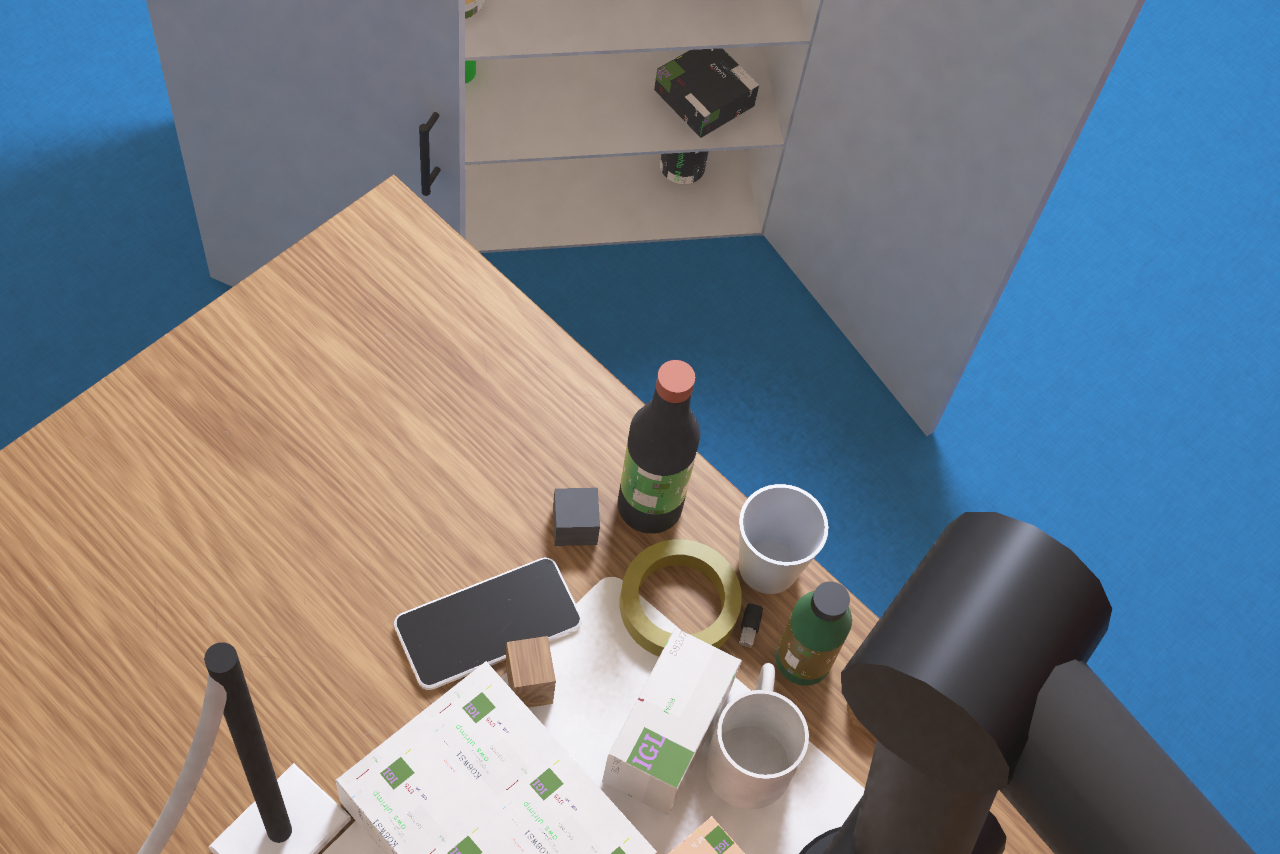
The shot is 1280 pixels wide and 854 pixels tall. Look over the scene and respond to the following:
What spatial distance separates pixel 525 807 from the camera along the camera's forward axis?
4.540ft

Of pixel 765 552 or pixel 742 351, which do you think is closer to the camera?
pixel 765 552

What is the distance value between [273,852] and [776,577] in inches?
18.75

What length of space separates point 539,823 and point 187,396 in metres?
0.530

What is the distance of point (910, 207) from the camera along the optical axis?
2.258m

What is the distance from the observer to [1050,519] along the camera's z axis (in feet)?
8.086

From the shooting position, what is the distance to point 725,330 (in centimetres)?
257.0

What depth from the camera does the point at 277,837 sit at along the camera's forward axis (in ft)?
4.551

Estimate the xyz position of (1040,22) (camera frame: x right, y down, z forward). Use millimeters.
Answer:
(428, -432, 1862)

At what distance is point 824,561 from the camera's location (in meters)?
2.403

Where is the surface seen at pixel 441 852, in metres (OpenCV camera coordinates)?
(-0.155, 0.332, 1.361)

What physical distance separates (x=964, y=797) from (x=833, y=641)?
386 mm

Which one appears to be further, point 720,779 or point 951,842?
point 720,779

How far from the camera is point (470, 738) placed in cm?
140.7

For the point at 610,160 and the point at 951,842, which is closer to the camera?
the point at 951,842

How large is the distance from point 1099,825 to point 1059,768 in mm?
36

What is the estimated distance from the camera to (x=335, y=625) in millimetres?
1509
